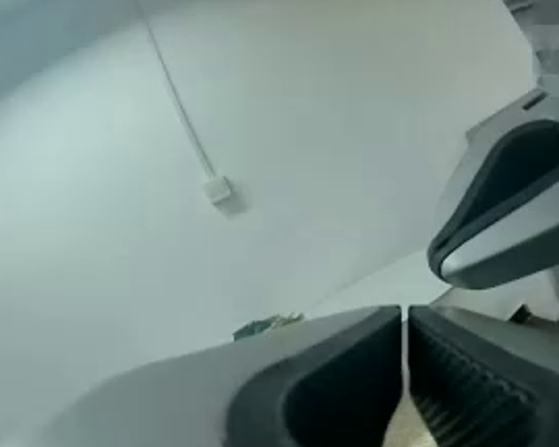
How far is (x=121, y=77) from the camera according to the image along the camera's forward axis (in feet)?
4.336

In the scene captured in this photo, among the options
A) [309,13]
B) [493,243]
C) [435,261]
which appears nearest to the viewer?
[493,243]

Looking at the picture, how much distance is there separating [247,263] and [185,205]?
0.338 metres

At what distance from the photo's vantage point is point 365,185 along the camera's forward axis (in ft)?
4.415

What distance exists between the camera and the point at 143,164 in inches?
52.41

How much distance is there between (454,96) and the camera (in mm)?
1348

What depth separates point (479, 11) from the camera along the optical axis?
4.394 ft

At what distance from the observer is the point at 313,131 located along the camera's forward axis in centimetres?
133.6

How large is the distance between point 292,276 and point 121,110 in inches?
39.48

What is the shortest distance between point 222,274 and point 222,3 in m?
1.221

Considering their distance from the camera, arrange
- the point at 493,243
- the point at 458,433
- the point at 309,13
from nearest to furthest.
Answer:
the point at 458,433
the point at 493,243
the point at 309,13

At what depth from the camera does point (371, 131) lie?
1341 millimetres

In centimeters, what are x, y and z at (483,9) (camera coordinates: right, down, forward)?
(119.6, -132.6, 134.1)

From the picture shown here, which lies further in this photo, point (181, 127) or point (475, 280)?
point (181, 127)

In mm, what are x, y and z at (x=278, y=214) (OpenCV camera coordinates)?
(-6, -38, 1340)

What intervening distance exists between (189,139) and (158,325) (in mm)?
761

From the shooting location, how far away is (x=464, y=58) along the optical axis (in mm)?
1347

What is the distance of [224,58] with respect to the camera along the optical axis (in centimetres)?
132.2

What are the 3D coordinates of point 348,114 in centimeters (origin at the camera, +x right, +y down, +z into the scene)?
(29.6, -48.9, 133.8)

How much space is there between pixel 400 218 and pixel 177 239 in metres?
0.949

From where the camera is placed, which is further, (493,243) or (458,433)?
(493,243)

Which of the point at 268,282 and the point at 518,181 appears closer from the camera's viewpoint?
the point at 518,181

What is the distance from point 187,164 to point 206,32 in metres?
0.611
